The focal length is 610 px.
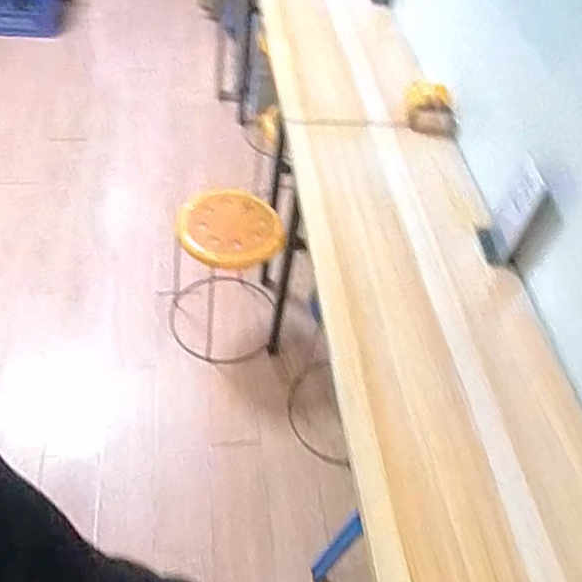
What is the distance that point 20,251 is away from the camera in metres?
2.119

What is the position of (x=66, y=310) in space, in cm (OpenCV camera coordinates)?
(-73.7, 6.4, 199.5)

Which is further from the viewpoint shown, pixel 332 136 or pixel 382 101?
pixel 382 101

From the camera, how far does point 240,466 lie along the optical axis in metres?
1.679

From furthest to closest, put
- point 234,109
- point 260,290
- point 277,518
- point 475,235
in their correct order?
1. point 234,109
2. point 260,290
3. point 277,518
4. point 475,235

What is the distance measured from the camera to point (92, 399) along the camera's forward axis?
71.84 inches

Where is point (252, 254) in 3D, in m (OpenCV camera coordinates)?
(-0.100, -0.095, 1.576)

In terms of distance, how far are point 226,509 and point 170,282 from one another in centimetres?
78.2

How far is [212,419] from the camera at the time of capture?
1752mm

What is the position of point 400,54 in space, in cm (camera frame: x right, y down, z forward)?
(37.1, -80.2, 206.2)

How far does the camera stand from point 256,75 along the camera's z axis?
2.602 metres

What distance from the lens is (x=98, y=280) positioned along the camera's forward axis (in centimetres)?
205.0

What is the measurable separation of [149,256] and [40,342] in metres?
0.451

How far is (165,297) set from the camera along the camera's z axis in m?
2.040

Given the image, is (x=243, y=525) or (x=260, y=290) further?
(x=260, y=290)

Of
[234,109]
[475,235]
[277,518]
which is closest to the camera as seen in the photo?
[475,235]

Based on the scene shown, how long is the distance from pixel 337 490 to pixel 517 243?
0.867 m

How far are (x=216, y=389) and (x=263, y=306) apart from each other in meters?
0.334

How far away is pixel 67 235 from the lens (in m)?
2.163

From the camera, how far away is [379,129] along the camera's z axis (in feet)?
4.803

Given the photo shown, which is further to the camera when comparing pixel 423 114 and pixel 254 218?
pixel 254 218

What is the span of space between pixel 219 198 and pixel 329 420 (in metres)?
0.770

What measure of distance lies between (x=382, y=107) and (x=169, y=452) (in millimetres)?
1412
